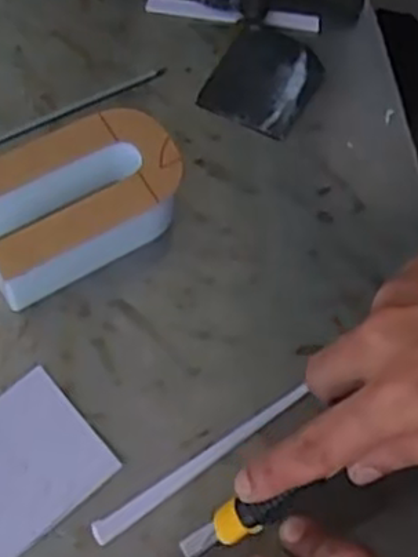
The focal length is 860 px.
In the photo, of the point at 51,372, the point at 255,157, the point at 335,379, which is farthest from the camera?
the point at 255,157

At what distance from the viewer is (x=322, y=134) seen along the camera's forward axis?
1.683 feet

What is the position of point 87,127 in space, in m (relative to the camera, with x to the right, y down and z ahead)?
(-0.064, -0.080, 0.447)

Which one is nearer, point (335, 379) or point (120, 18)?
point (335, 379)

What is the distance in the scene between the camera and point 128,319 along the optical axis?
450 mm

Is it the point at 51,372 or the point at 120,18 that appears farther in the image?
the point at 120,18

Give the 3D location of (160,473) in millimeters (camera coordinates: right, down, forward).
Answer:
(-24, 93, 420)

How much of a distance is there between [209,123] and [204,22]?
0.076 meters

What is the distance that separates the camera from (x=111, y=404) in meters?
0.431

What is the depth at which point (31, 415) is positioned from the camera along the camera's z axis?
42.0cm

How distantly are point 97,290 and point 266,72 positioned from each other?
174 mm

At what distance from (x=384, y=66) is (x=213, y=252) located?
17.6cm

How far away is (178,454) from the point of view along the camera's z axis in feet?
1.395

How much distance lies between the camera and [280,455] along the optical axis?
35.4 cm

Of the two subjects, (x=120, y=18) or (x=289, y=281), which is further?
(x=120, y=18)

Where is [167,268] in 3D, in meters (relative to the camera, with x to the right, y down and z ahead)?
(-0.023, -0.006, 0.465)

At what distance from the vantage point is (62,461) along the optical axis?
0.415 metres

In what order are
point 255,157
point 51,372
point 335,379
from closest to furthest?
point 335,379, point 51,372, point 255,157

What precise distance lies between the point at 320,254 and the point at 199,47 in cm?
15.5

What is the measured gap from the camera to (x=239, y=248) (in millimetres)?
474

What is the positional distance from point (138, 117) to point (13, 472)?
0.623ft

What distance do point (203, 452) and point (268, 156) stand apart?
176 mm

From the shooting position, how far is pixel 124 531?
1.338ft
